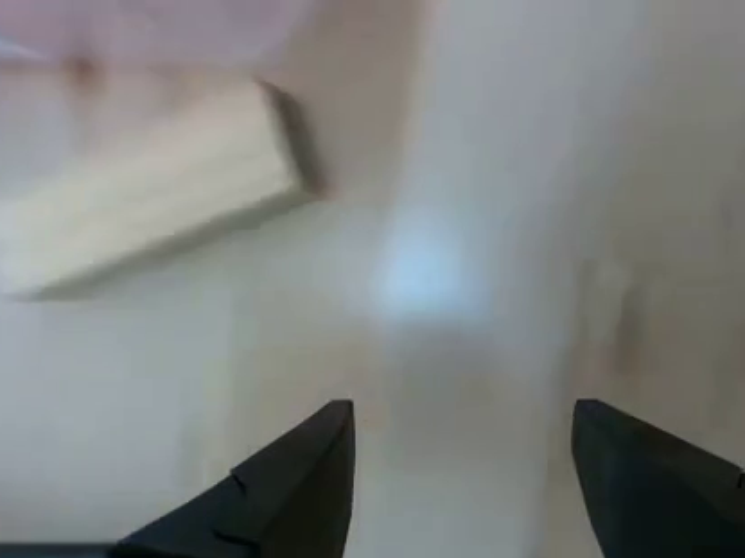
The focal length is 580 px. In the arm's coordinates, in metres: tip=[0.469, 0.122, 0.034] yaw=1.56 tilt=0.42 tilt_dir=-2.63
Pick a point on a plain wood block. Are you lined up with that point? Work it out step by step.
Plain wood block: at (146, 189)
Spot straight below the gripper: (475, 415)
Offset right in the image ≈ -0.076 m
Offset up in the image ≈ 0.053 m
Image right, in the arm's axes = (cos(yaw), sin(yaw)) = (cos(1.56), sin(1.56)) = (0.011, 1.000)
Image up, in the arm's axes = (-sin(yaw), cos(yaw)) = (-1.000, 0.011)
Move = offset right * image right + offset up * image up = -0.076 * (0.011, 1.000) + 0.053 * (-1.000, 0.011) = (-0.054, -0.075) m
New position = tip + move = (0.469, 0.122) + (-0.054, -0.075) = (0.415, 0.047) m
Length of the move = sqrt((-0.054)^2 + (-0.075)^2) = 0.092 m
Lined up (within 0.02 m)? 0.092 >= 0.02, so no
